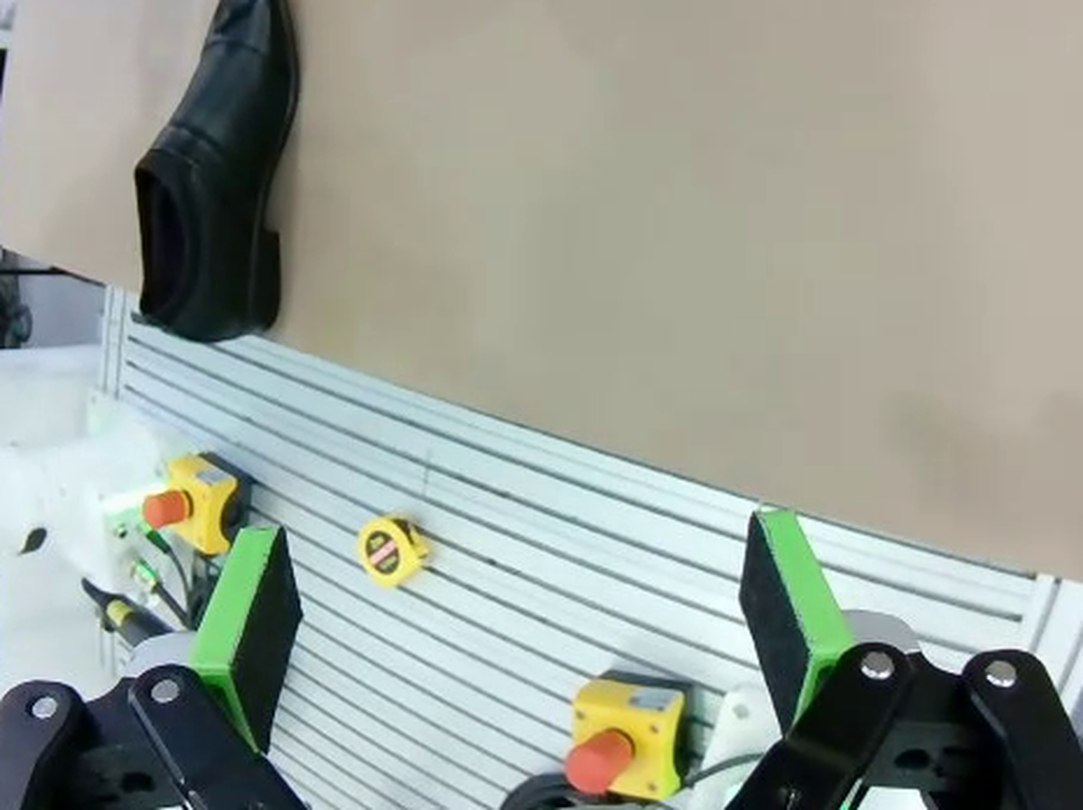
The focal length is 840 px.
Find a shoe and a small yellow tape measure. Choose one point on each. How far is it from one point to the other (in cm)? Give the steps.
Shoe: at (213, 278), depth ≈ 53.4 cm
Small yellow tape measure: at (390, 545), depth ≈ 69.9 cm
Difference in the image plane ≈ 24.5 cm
Depth difference = 69.9 - 53.4 = 16.5 cm
Total distance = √(difference in the image plane² + depth difference²) = √(24.5² + 16.5²) = 29.5 cm
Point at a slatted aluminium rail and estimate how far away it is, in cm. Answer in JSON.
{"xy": [585, 564], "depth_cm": 61.7}
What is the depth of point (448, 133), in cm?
50.5
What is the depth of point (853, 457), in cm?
38.0
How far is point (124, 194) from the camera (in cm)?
70.4
